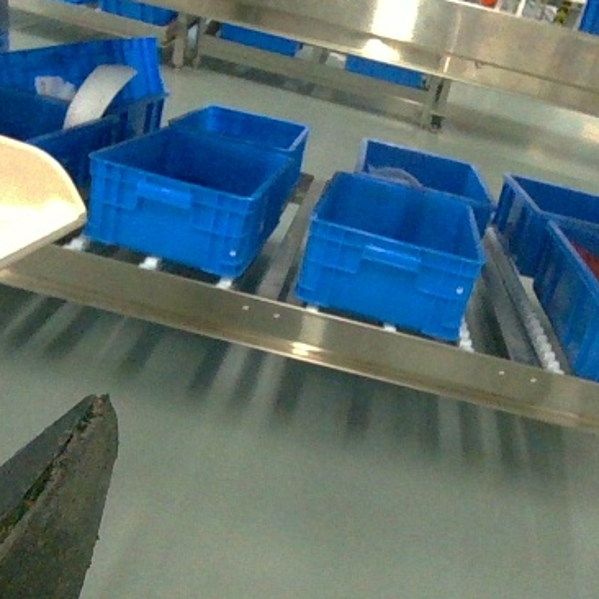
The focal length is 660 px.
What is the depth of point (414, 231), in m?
1.528
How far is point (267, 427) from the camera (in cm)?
137.4
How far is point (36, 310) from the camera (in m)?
1.551
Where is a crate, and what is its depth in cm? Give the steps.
Position in the image: (393, 251)
Edge pixels: (310, 230), (479, 276)
Apparent size = sqrt((479 - 310)**2 + (276 - 230)**2) = 175 px
Actual size ~ 30.3 cm
Depth = focal length * actual size / apparent size = 660 * 30.3 / 175 = 114.3 cm
